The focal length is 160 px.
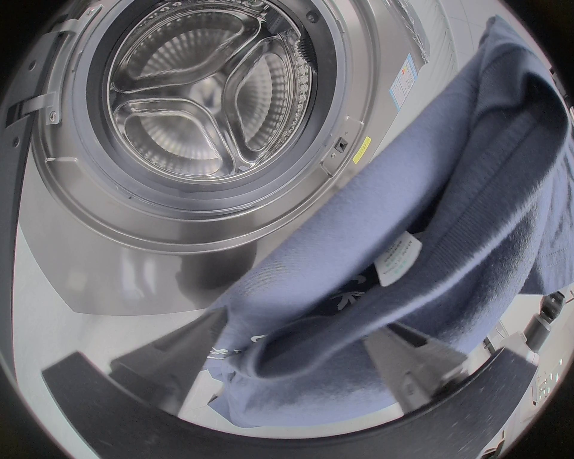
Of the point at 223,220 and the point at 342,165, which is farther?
the point at 342,165

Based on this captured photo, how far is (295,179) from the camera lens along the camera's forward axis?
0.743ft

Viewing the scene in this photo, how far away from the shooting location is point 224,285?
0.31 meters

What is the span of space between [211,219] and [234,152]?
315mm

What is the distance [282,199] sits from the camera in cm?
24.1

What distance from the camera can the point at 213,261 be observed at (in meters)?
0.25

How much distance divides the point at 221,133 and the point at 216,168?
10.5 centimetres

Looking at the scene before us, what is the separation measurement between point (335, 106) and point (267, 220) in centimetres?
20.0

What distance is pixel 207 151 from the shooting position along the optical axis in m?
0.38

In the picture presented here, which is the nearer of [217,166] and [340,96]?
[340,96]

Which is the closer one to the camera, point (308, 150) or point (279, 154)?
point (308, 150)

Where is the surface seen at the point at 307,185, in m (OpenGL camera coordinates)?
(0.033, 0.071, -0.248)

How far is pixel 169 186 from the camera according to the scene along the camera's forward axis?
0.19 m

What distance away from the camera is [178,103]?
25.7 centimetres

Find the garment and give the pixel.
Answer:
(418, 209)

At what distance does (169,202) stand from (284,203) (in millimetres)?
165

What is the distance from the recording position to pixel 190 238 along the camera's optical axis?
0.652ft

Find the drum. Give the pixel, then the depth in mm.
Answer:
(198, 102), 280 mm

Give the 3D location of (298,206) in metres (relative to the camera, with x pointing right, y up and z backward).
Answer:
(0.020, 0.040, -0.269)
